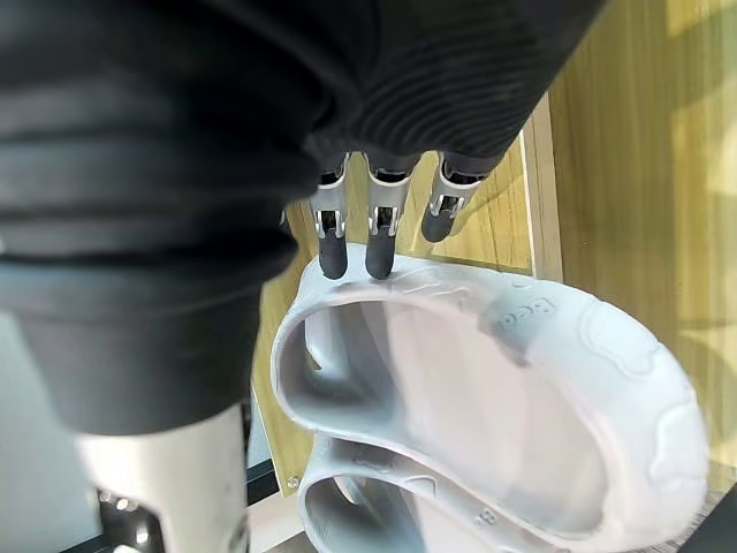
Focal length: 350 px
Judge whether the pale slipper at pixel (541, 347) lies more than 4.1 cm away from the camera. Yes.
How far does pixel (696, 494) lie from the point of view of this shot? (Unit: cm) It's 8.1 cm away.
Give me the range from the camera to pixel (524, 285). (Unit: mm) The camera is 107 mm from pixel (524, 285).
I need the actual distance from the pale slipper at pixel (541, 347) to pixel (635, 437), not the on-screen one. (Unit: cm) Somewhere around 3.3 cm.
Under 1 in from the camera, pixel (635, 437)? No.
